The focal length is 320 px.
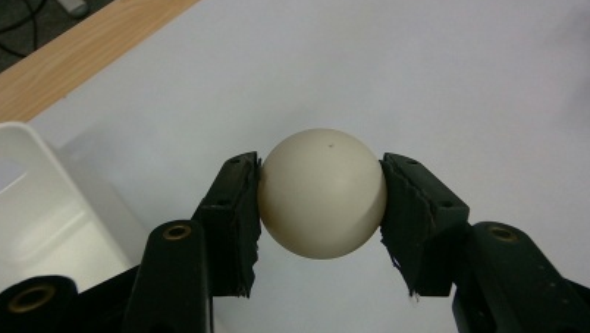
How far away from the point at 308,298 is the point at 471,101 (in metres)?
0.231

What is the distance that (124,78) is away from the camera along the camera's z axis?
1.021 feet

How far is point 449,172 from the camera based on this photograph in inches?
10.80

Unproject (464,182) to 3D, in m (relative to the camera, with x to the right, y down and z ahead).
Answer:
(0.144, 0.014, 0.271)

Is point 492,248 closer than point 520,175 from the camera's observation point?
Yes

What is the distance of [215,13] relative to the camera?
0.341m

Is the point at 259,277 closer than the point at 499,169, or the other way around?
the point at 259,277

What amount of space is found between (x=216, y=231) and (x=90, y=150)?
26.8cm

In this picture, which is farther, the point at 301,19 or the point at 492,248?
the point at 301,19

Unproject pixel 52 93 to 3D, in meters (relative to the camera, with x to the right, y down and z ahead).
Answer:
(-0.257, -0.078, 0.332)

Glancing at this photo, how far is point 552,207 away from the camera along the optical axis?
0.865ft

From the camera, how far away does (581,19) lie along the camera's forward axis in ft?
1.100

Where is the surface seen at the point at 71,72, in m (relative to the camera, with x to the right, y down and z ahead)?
(-0.243, -0.102, 0.341)

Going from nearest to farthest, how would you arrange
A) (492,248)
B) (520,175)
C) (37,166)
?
(492,248) → (37,166) → (520,175)

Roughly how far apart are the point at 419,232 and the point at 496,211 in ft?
0.760

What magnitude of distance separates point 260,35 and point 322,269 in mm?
237

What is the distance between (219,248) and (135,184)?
22.9 cm

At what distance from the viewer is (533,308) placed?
50 mm

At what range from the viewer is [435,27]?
0.333 metres

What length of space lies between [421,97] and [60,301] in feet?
1.011

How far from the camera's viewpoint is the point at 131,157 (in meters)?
0.280

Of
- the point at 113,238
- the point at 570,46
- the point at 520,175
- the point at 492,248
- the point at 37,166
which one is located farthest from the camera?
the point at 570,46

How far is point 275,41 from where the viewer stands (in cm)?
32.7
